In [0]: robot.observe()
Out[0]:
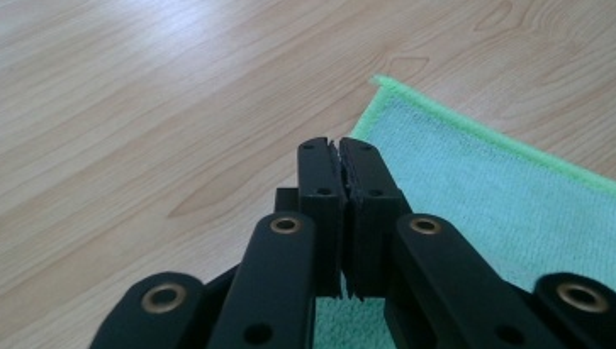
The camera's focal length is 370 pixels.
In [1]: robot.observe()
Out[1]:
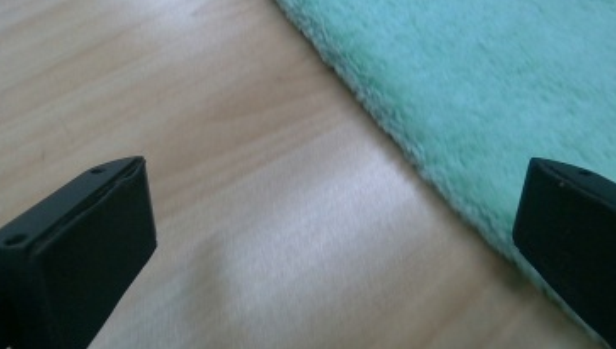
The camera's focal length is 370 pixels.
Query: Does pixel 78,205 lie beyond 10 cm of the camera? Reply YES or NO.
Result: NO
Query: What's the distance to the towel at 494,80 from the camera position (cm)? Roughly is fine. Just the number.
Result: 14
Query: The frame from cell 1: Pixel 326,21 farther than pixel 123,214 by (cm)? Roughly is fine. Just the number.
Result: 8
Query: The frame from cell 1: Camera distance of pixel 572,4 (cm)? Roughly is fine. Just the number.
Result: 15
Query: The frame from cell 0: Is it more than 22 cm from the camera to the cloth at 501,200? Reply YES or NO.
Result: NO
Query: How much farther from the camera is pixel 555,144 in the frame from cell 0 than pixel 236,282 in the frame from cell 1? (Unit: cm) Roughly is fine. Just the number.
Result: 6
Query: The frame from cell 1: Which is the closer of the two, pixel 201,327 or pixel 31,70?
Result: pixel 201,327
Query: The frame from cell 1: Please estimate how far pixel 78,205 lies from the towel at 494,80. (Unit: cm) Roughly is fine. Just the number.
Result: 14
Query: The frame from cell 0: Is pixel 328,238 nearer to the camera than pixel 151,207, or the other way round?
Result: pixel 328,238
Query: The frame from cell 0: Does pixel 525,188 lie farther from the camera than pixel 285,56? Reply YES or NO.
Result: NO
